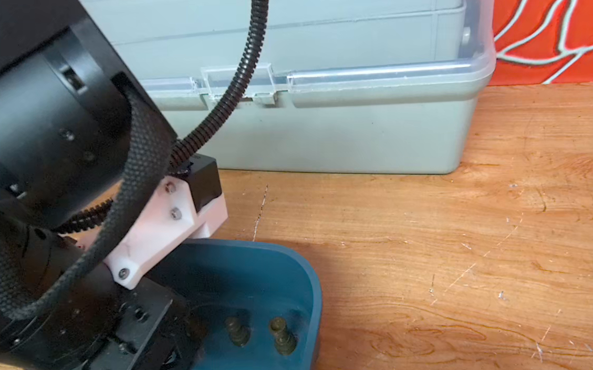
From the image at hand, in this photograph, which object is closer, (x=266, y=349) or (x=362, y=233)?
(x=266, y=349)

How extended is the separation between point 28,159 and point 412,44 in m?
0.276

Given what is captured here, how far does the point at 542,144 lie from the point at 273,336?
33.0cm

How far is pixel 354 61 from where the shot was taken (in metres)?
0.318

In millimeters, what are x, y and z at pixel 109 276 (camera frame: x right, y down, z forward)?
(-101, 47, 192)

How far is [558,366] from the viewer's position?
21.8cm

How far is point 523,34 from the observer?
444mm

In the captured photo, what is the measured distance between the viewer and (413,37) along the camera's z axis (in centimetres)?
29.6

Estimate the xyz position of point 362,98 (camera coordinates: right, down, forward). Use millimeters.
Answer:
(57, -68, 313)

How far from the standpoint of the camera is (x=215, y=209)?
0.828ft

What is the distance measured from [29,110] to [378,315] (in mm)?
247

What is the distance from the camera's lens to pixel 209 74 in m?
0.346

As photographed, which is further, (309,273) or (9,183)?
(309,273)

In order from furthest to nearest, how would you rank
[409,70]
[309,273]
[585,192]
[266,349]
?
[585,192]
[409,70]
[266,349]
[309,273]

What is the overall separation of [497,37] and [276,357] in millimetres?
444

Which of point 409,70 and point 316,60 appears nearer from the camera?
point 409,70

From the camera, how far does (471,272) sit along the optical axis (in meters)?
0.281

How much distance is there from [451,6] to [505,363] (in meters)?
0.246

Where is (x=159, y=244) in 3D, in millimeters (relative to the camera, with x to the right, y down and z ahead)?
(-80, 34, 210)

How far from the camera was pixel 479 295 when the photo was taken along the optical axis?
10.45 inches

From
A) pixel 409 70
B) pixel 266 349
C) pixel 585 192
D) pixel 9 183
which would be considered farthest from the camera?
pixel 585 192

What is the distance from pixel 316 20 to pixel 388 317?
0.770 feet

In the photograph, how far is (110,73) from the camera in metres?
0.119
